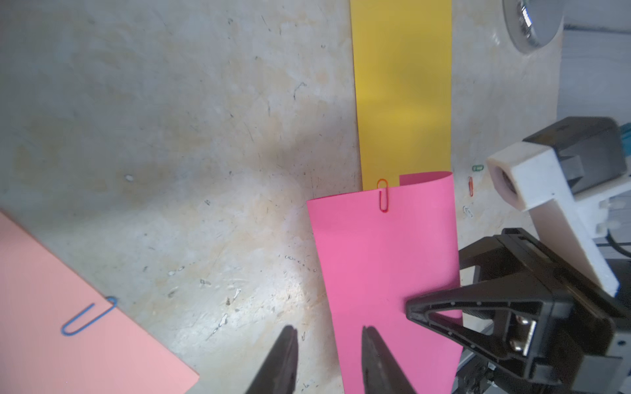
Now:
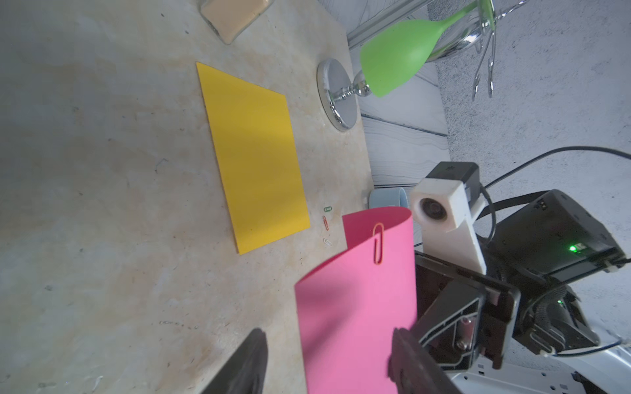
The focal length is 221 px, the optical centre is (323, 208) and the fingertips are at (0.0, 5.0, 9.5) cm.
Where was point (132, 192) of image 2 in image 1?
[272, 119]
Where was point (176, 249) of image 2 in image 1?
[304, 187]
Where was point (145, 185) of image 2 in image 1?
[283, 111]
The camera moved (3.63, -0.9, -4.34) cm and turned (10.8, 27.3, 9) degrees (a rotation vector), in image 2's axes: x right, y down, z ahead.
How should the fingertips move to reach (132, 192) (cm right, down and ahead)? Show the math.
Same point in image 1: (272, 119)
Lens distortion: small, but non-square pixels can throw off triangulation
Depth by eye: about 18.3 cm
Right of the camera: about -15.9 cm
Down from the camera: about -1.2 cm
Offset = (right, down, depth) - fingertips = (-15.9, -1.2, 18.3) - (0.0, 5.0, 9.5) = (-15.9, -6.2, 8.8) cm
Is that point where the fingertips would close? no
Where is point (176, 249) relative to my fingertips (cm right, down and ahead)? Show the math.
Same point in image 1: (304, 187)
Lens distortion: small
With the camera's turn undone = (304, 187) rotated by (-10.8, -27.3, -9) degrees = (184, 243)
Parallax in x = 184 - 176 = 8 px, too small to triangulate
Depth by eye: about 20.6 cm
Right of the camera: about -13.8 cm
Down from the camera: about 3.6 cm
Offset = (right, down, depth) - fingertips = (-13.8, 3.6, 20.6) - (0.0, 5.0, 9.5) = (-13.8, -1.4, 11.1) cm
Is that point where the fingertips would close? no
